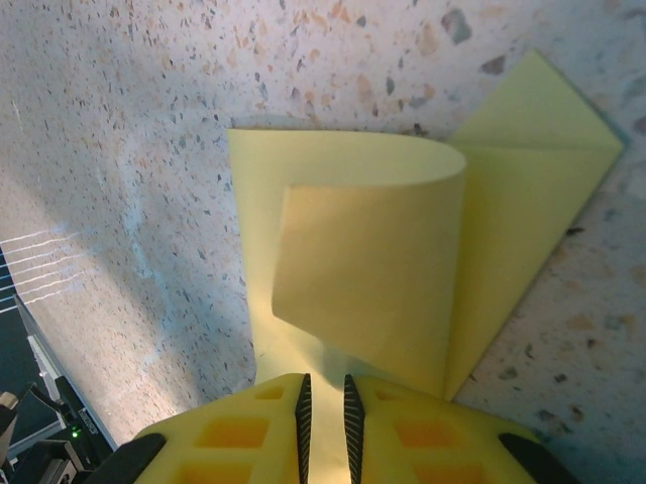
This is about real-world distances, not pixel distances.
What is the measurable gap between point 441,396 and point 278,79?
0.070 metres

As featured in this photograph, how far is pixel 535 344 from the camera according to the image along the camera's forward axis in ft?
0.195

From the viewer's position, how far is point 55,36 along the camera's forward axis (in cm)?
15.6

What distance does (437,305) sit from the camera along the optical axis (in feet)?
0.227

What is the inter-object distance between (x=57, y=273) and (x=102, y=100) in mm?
225

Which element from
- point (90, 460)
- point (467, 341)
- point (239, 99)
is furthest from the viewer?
point (90, 460)

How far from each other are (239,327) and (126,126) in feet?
0.262

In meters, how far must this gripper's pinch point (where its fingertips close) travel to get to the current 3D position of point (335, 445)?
0.025

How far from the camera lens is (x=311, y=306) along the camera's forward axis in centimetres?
9.9

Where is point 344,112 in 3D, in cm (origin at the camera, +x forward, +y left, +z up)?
(7.0, -0.4, 2.4)

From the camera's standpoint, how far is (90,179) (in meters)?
0.181

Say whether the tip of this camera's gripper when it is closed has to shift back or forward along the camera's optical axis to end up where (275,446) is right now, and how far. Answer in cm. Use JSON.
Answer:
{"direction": "back", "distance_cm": 3.4}

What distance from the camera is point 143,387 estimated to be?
232 mm

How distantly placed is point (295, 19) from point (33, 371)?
2.703 ft

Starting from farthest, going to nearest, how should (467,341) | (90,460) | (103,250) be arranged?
1. (90,460)
2. (103,250)
3. (467,341)

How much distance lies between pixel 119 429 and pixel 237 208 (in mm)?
322

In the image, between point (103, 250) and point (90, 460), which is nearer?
point (103, 250)

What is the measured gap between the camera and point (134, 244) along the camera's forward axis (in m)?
0.166

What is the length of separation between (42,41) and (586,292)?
0.709 ft

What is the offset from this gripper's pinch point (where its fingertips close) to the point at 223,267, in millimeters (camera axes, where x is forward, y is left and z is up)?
(26, 32, 28)

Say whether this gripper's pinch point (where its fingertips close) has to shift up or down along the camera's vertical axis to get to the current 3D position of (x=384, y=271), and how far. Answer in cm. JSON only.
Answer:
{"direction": "up", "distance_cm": 3.0}

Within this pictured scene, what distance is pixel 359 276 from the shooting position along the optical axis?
82 mm

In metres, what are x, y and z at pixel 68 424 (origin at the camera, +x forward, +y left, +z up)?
(0.434, 0.285, -0.198)

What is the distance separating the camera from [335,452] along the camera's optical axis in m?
0.109

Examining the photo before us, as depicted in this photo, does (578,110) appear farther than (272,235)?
No

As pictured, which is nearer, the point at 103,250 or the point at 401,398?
the point at 401,398

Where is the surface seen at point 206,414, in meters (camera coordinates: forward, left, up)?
(0.069, 0.021, -0.030)
